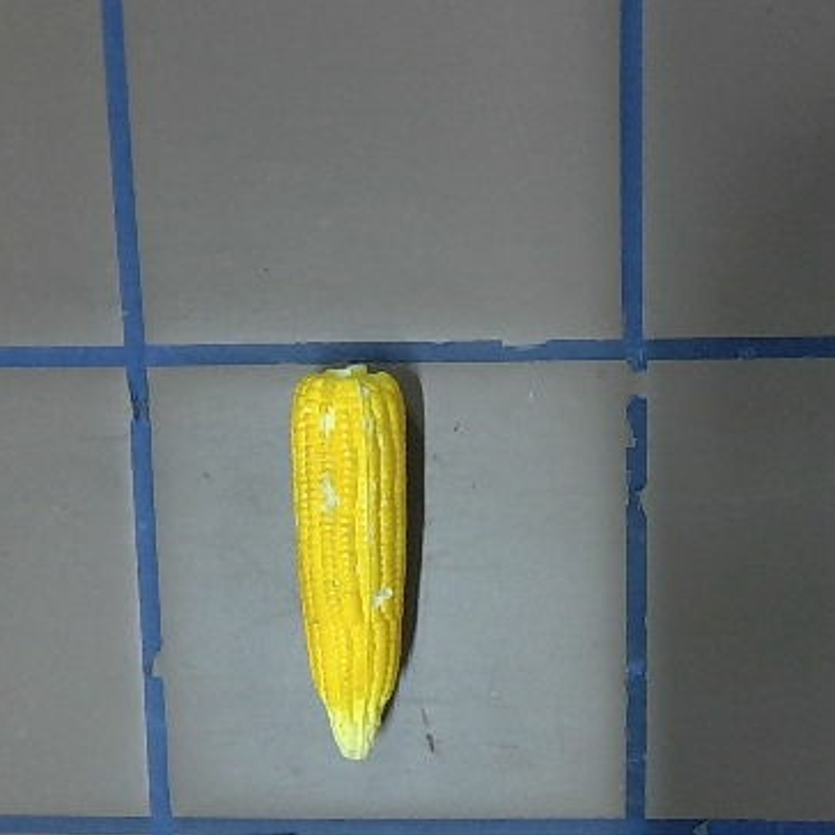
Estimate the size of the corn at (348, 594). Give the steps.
Physical size: about 18.4 cm
Edge pixels: (348, 368), (348, 758)
Apparent size = 758 - 368 = 390 px
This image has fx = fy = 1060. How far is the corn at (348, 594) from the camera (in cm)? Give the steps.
Depth = focal length * physical size / apparent size = 1060 * 18.4 / 390 = 50.0 cm
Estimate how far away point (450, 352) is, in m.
0.50
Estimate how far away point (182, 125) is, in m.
0.49
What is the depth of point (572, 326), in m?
0.50
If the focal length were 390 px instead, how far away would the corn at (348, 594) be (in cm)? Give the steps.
Depth = focal length * physical size / apparent size = 390 * 18.4 / 390 = 18.4 cm
